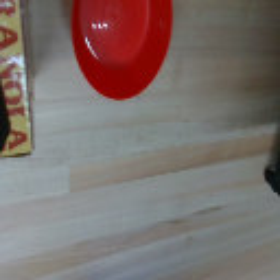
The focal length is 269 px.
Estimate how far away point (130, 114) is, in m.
0.38
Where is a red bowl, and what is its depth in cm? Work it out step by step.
Location: (121, 44)
Edges: (75, 50), (167, 50)
Size in pixels = 167 − 75 = 92 px
Physical size ≈ 11.3 cm
Depth = focal length × physical size ÷ size in pixels = 269 × 11.3 ÷ 92 = 33.0 cm
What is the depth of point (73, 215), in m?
0.40
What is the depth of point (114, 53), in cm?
34.8
